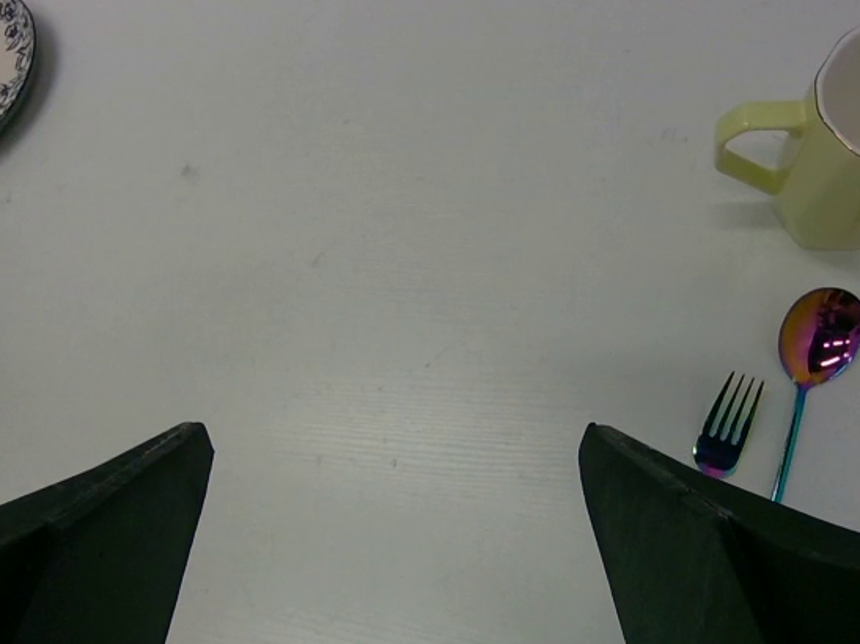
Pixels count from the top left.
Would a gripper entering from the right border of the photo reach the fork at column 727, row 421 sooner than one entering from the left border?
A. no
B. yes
B
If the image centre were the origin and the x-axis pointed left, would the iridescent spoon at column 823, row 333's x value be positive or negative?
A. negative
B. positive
A
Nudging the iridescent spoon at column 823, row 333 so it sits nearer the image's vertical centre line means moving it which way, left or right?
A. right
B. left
B
